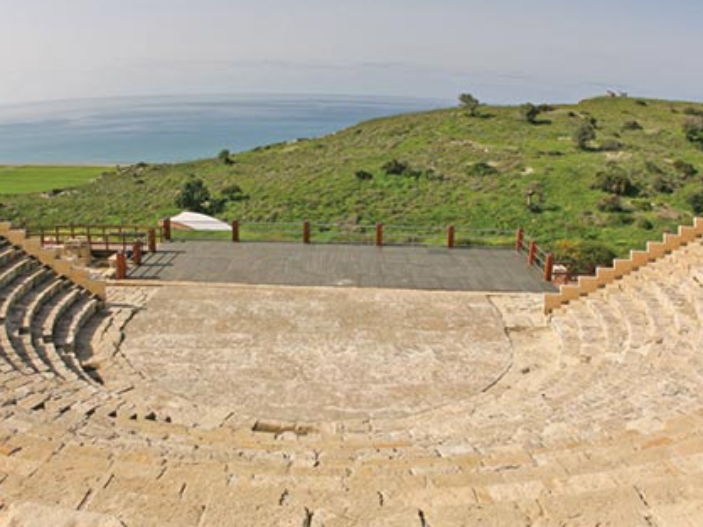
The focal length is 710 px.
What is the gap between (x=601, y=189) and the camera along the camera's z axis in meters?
36.0

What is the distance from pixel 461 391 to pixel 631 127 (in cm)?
4498

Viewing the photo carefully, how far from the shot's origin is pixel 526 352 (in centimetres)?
1552

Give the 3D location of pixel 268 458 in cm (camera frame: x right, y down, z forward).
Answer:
(-86, 201, 725)

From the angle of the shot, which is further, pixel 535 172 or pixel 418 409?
pixel 535 172

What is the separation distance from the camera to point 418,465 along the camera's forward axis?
6.92 metres

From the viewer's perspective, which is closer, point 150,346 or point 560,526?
point 560,526

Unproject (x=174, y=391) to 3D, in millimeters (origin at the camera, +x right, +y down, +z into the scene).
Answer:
(-3292, 2378, 13009)

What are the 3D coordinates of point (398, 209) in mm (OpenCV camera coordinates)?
(2220, -2584, 34833)

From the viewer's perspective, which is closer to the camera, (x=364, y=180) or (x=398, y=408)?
(x=398, y=408)

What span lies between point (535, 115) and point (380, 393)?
4737cm

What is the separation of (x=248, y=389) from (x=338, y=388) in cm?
166

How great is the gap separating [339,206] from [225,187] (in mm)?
10069

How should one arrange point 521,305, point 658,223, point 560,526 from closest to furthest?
point 560,526 → point 521,305 → point 658,223

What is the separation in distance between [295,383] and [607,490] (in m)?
8.92

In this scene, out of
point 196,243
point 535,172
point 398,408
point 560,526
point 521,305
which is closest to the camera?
point 560,526

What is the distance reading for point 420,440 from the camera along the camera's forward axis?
9506mm

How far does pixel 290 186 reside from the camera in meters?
40.9

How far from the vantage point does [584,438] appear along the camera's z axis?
8101mm

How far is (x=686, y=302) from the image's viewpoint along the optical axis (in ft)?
52.0

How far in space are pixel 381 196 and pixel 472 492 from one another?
107ft

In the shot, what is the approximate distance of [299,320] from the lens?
1685cm

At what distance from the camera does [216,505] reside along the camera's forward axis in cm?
463
